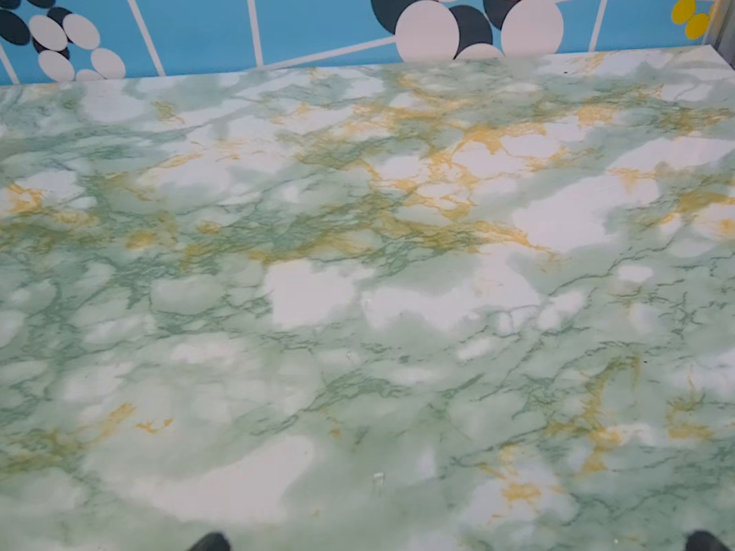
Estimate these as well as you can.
Which has the lower depth value, the point at x=237, y=479 or the point at x=200, y=69? Return JSON.
=> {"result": "point at x=237, y=479"}
Which has the lower depth value, the point at x=510, y=467 or the point at x=629, y=287? Return JSON.
=> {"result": "point at x=510, y=467"}
is the point at x=604, y=369 behind the point at x=140, y=23 depth-wise
Return JSON.
=> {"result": false}
Measure the point at x=140, y=23 to the point at x=604, y=369, straight line. Report lengths in centimetres. Round it. Return JSON.
=> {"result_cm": 43}
i need the depth for the point at x=363, y=498
Report lengths in centimetres. Round it. Return JSON.
=> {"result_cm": 17}
I want to know how far the point at x=237, y=479 is from the point at x=629, y=287. Report lengths in centimetres. Round it. Return JSON.
=> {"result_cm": 19}
